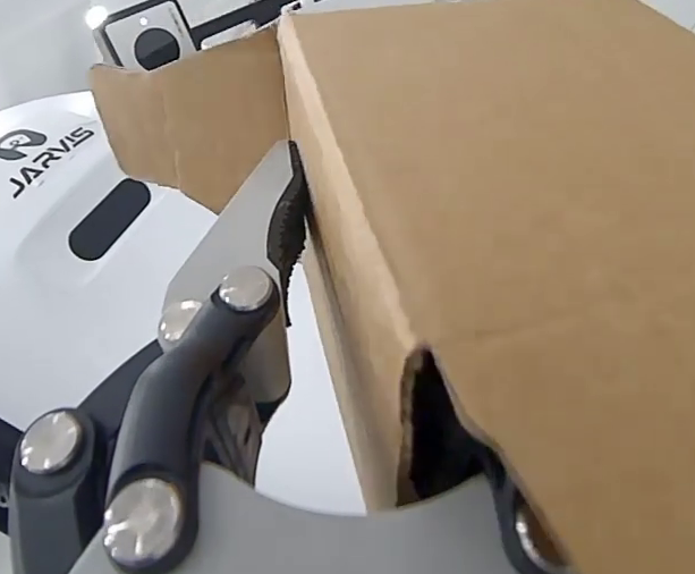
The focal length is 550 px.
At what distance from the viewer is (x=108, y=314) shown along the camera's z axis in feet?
1.10

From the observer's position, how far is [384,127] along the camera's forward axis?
0.09 metres

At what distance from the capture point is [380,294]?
75mm

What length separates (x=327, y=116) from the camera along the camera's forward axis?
0.305 feet

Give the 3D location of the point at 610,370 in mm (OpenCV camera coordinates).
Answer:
(30, 10, 66)

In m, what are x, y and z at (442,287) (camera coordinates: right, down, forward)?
(0.012, 0.000, 0.072)

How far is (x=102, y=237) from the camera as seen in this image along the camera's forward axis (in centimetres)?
34.7

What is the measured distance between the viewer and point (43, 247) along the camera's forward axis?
32.1 cm

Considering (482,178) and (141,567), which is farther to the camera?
(482,178)

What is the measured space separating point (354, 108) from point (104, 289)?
28.8cm

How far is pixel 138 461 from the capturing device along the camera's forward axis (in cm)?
7.0

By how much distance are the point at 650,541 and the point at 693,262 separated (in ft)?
0.12

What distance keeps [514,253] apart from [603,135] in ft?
0.10

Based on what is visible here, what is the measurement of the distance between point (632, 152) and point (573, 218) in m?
0.02

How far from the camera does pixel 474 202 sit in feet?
0.26

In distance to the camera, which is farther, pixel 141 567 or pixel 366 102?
pixel 366 102

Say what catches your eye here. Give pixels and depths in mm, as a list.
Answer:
- carton (621, 256): 74 mm

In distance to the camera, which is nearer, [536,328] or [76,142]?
[536,328]
